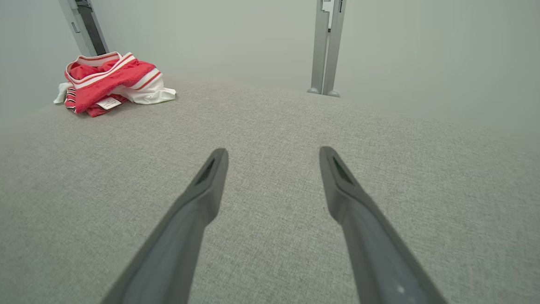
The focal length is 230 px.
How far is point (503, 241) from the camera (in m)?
0.175
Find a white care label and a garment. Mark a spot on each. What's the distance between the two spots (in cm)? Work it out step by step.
White care label: pixel (107, 103), depth ≈ 37.3 cm
Garment: pixel (111, 73), depth ≈ 39.4 cm
Gap across the image ≈ 5.6 cm
Depth gap = 39.4 - 37.3 = 2.1 cm
Total distance = sqrt(gap across the image^2 + depth gap^2) = sqrt(5.6^2 + 2.1^2) = 6.0 cm
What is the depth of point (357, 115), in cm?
34.9
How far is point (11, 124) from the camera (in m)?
0.396
